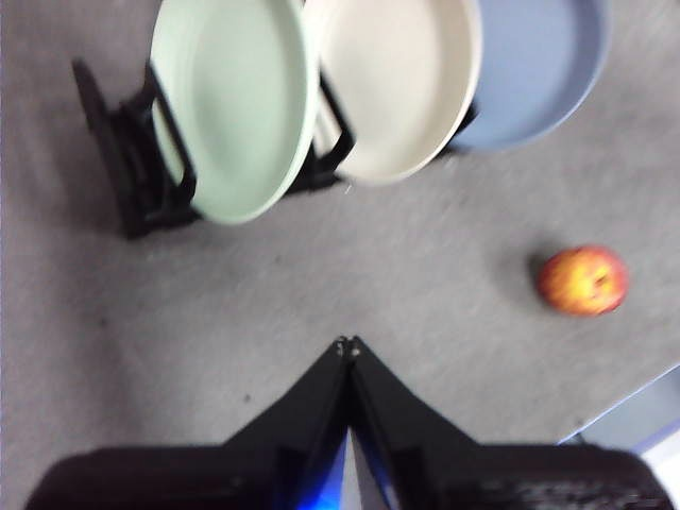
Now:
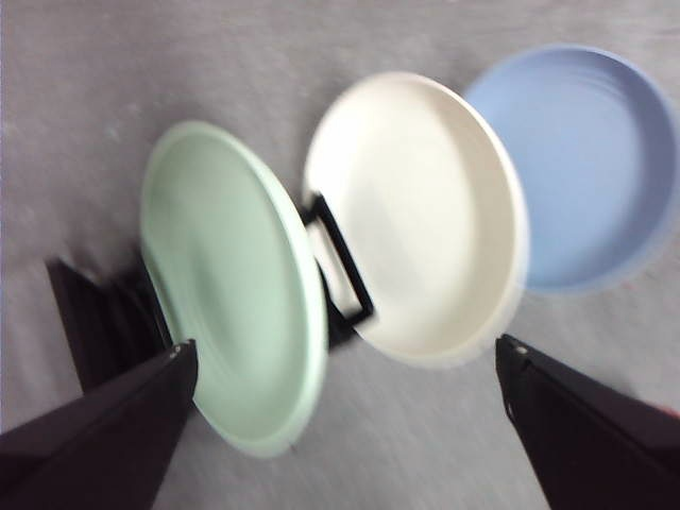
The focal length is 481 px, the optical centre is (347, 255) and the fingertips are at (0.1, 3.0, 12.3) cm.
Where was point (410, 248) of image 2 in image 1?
[385, 87]
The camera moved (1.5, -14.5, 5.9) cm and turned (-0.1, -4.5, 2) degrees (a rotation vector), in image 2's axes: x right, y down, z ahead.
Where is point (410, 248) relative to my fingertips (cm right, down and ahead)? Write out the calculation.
Same point in image 1: (385, 87)
Lens distortion: small
Without the rotation = (385, 87) rotated by (0.1, 4.5, -2) degrees = (417, 83)
Shift in y = 83 - 248 = -165 px
Pixels from centre = 83 - 255 = -172 px
Depth = (focal length * move down - pixels from centre * move ahead) / shift = (481 * (-14.5) - (-172) * 5.9) / (-165) = (-6974.5 - (-1014.8)) / (-165) = -5959.7 / (-165) = 36.1 cm
Right of the camera = (x - centre x) * depth / focal length = (410 - 347) * 36.1 / 481 = 4.7 cm
Down from the camera = (y - centre y) * depth / focal length = (248 - 255) * 36.1 / 481 = -0.5 cm
From the fingertips = (right, down, depth) - fingertips = (4.7, -0.5, 36.1) - (0.1, 3.0, 12.3) = (4.6, -3.5, 23.8) cm
Would closing now pinch that exact spot? no
